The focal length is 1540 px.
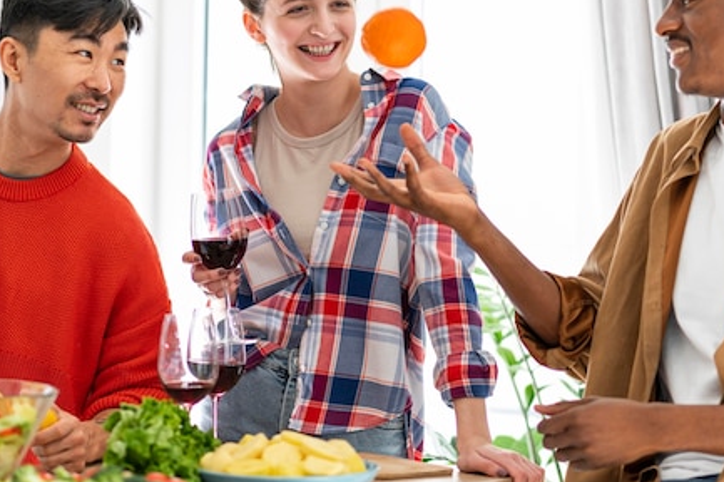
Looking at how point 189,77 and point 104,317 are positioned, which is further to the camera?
point 189,77

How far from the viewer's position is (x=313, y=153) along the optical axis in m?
2.90

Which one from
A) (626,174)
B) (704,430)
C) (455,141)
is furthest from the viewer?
(626,174)

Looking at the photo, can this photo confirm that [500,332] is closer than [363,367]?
No

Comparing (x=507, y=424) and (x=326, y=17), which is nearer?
(x=326, y=17)

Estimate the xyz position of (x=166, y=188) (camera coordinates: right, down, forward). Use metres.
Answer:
(-0.57, -0.15, 4.45)

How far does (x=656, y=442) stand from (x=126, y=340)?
0.92 meters

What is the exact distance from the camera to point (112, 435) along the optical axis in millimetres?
2170

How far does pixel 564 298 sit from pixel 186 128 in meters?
2.00

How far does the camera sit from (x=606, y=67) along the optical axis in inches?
147

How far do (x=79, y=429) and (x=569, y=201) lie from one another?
203 cm

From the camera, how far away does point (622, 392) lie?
258 cm

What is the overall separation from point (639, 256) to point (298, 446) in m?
0.76

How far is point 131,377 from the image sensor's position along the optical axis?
8.60 feet

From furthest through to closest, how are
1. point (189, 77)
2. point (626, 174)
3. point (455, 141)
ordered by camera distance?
point (189, 77), point (626, 174), point (455, 141)

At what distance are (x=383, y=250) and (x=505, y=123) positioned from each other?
4.67 feet

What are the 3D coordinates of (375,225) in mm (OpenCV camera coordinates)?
(24, -29, 2789)

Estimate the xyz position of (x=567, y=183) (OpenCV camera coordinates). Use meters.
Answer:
(0.54, -0.15, 4.05)

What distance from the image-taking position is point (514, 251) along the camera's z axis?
2.57m

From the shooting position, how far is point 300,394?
2.85 m

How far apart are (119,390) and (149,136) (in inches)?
75.2

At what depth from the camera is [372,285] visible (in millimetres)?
2790

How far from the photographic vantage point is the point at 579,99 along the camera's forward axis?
387 cm
